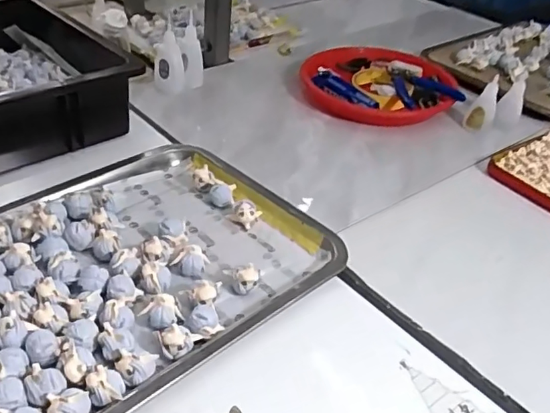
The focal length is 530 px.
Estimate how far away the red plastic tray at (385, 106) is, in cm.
75.6
